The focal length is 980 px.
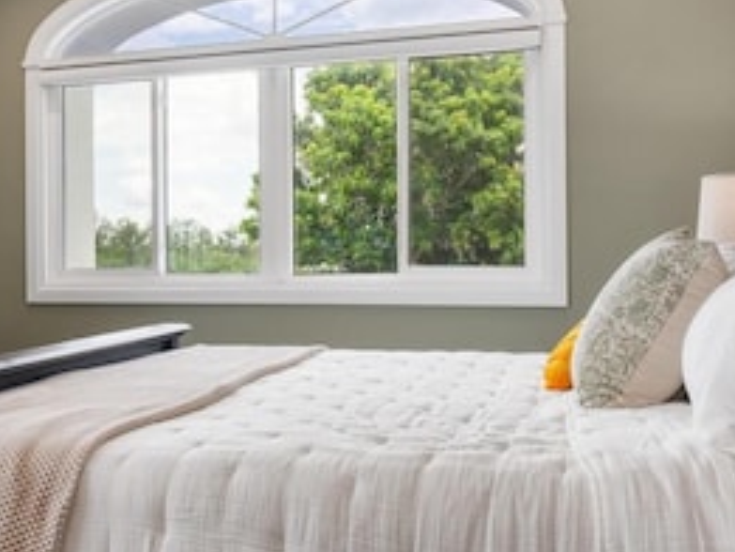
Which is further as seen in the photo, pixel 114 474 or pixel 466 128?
pixel 466 128

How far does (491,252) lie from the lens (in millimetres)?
4889

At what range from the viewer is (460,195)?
16.1ft

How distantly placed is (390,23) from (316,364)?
241 centimetres

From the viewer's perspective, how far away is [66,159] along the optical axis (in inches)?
208

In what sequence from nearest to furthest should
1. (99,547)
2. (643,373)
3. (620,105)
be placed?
(99,547) → (643,373) → (620,105)

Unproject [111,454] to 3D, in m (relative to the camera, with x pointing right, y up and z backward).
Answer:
(-0.44, -0.31, -1.63)

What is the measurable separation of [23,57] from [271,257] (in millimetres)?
1765

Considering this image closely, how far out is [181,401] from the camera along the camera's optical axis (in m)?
2.12

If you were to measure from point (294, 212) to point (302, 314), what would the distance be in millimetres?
538

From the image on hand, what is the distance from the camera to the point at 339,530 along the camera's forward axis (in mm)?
1517

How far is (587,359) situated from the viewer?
2.30 meters

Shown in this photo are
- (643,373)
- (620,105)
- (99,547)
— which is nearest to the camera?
(99,547)

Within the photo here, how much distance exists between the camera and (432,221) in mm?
4936

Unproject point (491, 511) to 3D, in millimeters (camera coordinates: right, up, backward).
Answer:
(174, -347, -1502)

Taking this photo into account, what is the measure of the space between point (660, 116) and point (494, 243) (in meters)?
0.89

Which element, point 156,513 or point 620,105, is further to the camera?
point 620,105

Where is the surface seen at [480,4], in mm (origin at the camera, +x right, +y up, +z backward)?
(507, 1296, -4902)

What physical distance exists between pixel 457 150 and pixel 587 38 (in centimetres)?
75

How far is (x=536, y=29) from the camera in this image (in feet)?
15.6

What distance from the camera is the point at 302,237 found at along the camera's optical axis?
506cm

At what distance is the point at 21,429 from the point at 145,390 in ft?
1.92
